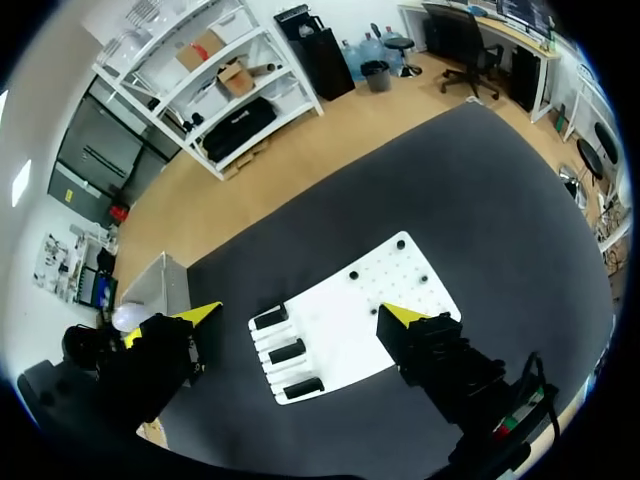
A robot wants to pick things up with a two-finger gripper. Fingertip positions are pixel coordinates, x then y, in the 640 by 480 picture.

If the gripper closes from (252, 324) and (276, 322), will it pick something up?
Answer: No

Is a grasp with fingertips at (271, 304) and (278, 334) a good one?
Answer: Yes

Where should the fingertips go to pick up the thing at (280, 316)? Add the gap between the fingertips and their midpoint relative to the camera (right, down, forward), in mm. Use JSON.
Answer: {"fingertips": [[271, 307], [280, 330]], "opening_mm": 41, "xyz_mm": [-51, 136, 313]}

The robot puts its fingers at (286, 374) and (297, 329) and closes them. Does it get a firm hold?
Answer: Yes

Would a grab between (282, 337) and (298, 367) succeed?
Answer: Yes

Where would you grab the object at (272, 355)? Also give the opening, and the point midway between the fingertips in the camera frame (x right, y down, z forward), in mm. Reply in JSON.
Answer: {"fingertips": [[287, 339], [298, 363]], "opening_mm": 43, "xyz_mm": [-23, 176, 279]}

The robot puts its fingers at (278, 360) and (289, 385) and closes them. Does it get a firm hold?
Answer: No

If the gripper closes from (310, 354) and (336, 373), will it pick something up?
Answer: No

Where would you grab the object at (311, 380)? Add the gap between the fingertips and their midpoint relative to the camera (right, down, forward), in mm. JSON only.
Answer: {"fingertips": [[302, 373], [313, 398]], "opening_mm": 44, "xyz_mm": [0, 221, 247]}

